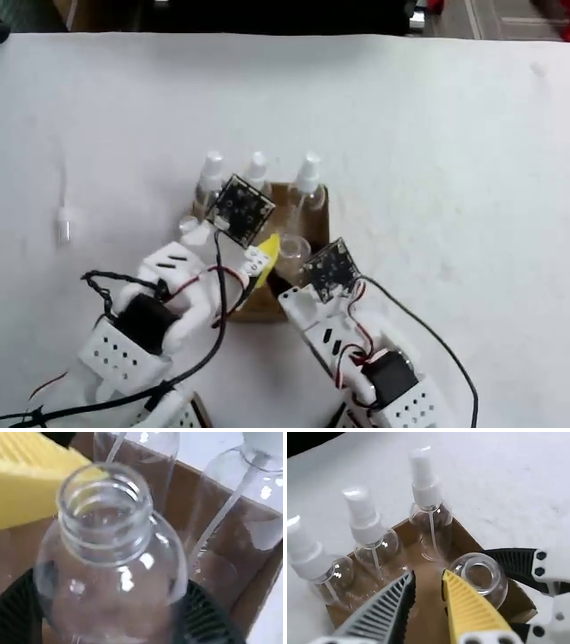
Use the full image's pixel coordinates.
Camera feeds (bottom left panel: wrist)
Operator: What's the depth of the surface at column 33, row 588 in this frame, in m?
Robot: 0.110 m
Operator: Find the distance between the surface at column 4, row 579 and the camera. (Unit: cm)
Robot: 20.1 cm
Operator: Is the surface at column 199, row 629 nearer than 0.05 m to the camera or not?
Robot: no
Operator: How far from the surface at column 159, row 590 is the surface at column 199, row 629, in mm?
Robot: 15 mm
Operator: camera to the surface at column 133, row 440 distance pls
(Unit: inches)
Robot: 5.7 in
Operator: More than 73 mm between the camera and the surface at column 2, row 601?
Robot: yes
